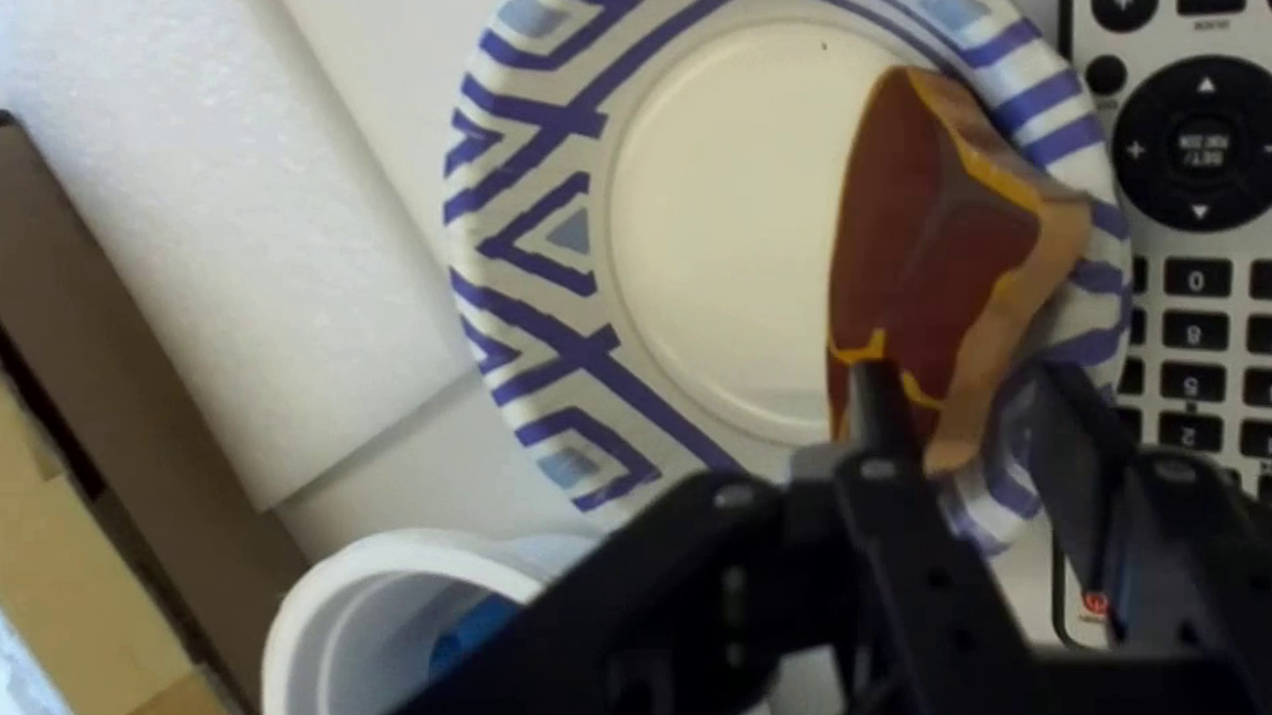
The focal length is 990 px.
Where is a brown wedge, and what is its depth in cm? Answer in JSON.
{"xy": [923, 247], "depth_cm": 16.0}
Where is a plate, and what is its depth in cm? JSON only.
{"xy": [720, 221], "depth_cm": 23.2}
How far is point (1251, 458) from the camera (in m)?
0.177
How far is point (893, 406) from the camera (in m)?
0.148
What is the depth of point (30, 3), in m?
0.308
